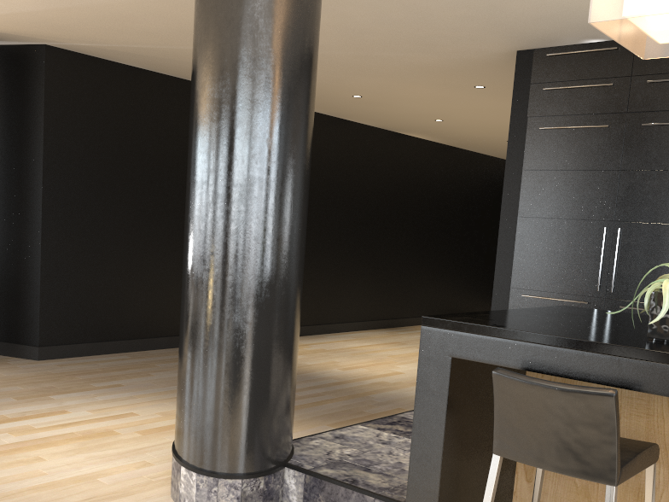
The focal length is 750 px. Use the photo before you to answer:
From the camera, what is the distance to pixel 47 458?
3.95 m

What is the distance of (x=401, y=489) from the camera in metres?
3.24

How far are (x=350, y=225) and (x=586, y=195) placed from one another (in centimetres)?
487

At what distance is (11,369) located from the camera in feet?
20.2

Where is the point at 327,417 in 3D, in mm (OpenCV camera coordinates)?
(-51, 1194, 5312)

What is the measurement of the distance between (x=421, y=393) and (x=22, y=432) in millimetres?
2946

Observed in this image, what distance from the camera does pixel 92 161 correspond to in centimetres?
695

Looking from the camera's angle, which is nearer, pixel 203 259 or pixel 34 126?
pixel 203 259

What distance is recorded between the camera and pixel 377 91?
7.75 meters

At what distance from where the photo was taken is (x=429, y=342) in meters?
2.50

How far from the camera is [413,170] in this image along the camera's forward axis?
1100 cm

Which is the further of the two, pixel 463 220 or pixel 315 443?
pixel 463 220

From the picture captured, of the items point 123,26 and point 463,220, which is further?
point 463,220

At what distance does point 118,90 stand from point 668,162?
4.76 metres

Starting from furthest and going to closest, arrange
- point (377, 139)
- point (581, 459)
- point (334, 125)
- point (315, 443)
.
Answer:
1. point (377, 139)
2. point (334, 125)
3. point (315, 443)
4. point (581, 459)

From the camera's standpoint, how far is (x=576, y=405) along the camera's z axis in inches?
81.4

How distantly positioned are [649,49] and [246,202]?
1665 mm

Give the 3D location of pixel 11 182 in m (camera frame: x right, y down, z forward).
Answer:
(-2.86, -0.60, 6.67)

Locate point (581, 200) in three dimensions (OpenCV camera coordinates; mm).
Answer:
(1725, -347, 5380)

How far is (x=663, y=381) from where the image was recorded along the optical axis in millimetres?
2033

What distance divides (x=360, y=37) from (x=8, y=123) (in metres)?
3.23

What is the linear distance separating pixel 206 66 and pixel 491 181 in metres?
10.00

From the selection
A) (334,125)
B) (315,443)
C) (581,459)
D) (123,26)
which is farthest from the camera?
(334,125)
